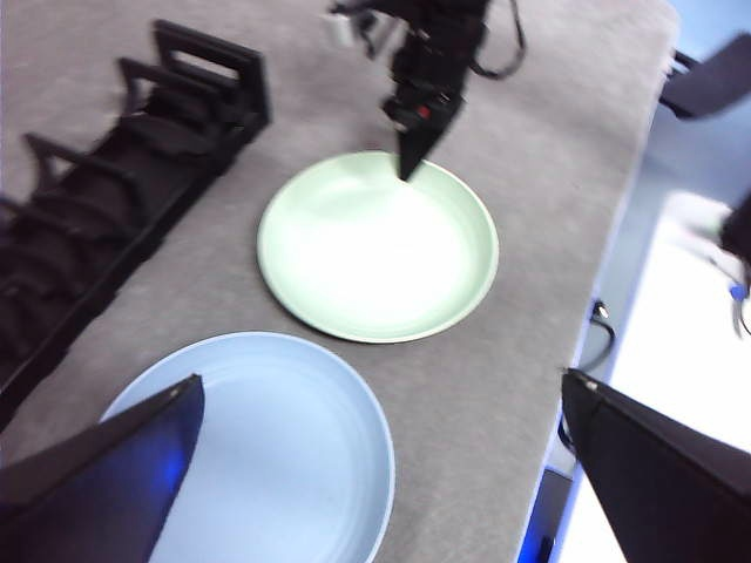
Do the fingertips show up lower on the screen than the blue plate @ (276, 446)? no
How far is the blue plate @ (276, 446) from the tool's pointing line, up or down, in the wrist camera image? 166mm down
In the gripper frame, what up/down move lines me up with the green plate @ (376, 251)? 67mm down
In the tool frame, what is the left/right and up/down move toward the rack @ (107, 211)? 233mm left / 30mm down
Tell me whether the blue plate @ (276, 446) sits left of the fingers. yes
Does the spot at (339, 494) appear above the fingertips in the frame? no
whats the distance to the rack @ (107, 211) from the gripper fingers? 402mm
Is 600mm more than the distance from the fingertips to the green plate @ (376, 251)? yes
